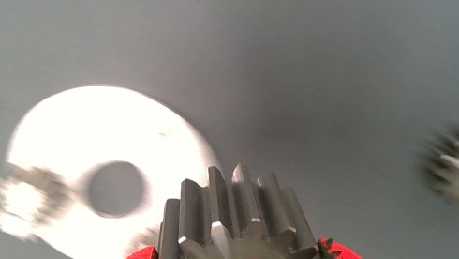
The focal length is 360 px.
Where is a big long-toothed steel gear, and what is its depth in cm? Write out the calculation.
Location: (238, 256)
Edges: (159, 251), (317, 251)
Apparent size = 317 - 159 = 158 px
Real size ~ 3.7 cm
Depth = focal length * real size / apparent size = 360 * 3.7 / 158 = 8.4 cm
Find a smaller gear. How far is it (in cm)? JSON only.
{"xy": [24, 199], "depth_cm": 21.9}
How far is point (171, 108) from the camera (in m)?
0.230
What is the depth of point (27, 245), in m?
0.263
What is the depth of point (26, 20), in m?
0.208
